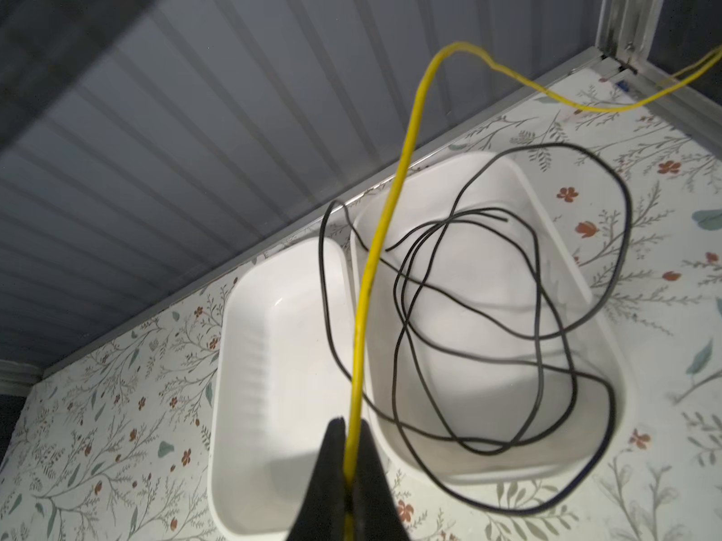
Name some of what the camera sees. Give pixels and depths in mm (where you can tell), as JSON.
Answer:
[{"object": "yellow cable", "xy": [394, 196]}, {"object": "loose thin black wire", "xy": [537, 290]}, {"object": "empty white tray", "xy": [261, 468], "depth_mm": 305}]

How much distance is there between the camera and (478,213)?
321 millimetres

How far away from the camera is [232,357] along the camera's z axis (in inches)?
13.13

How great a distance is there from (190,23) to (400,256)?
0.298 metres

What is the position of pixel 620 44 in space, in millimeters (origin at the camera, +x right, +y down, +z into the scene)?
(303, -248, 362)

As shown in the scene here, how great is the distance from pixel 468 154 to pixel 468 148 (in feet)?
0.329

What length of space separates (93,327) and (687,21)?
0.981 m

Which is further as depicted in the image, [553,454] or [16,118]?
[16,118]

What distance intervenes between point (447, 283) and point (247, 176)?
11.84 inches

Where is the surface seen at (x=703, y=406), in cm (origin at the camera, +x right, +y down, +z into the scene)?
(22.0, 8.2, 20.6)

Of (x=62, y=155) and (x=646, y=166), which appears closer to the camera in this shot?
(x=646, y=166)

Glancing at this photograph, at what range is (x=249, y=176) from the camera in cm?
41.6

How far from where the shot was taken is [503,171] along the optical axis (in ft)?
0.900

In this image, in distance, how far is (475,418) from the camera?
0.253m

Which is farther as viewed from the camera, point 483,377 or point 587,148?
point 587,148

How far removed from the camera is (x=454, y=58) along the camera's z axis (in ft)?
1.168

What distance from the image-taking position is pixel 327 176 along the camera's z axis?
0.445m

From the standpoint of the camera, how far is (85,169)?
14.07 inches
